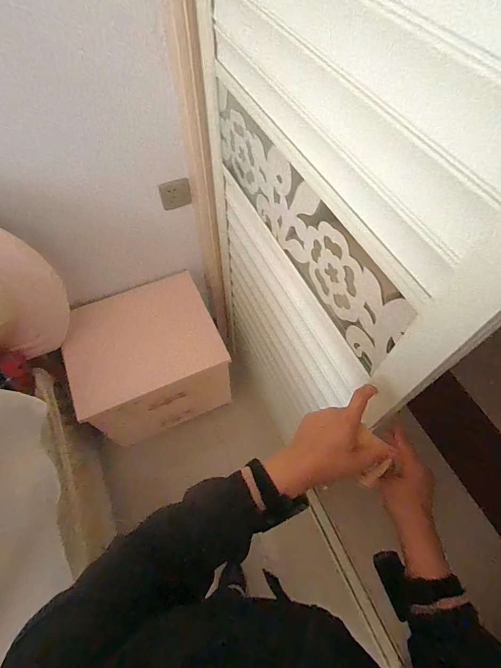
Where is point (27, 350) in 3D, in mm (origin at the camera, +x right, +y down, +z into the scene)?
(-665, 49, 1025)

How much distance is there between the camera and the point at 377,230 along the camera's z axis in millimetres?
387

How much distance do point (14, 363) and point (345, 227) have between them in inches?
39.21

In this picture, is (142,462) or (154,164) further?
(142,462)

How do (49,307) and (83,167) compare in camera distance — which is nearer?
(83,167)

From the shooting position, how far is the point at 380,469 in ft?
1.478

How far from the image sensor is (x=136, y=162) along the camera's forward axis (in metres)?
1.011

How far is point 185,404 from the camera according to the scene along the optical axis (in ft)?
4.392

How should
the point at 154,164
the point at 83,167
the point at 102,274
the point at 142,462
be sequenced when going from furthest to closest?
the point at 142,462
the point at 102,274
the point at 154,164
the point at 83,167

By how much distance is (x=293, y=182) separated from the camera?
20.70 inches

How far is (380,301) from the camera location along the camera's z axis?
431mm

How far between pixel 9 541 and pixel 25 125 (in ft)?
2.821

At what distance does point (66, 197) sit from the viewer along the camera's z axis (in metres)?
0.960

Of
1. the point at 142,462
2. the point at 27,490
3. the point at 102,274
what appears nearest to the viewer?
the point at 27,490

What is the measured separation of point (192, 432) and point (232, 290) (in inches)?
24.25

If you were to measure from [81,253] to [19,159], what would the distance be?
0.320 metres

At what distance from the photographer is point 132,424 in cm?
117.3

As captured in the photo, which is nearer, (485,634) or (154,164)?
(485,634)

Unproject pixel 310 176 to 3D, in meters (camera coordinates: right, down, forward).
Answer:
(0.083, -0.218, 0.473)

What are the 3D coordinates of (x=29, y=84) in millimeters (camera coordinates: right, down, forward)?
(-460, -519, 715)

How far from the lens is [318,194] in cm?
47.0

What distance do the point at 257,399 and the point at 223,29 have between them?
1.170 metres

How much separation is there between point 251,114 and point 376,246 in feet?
1.141
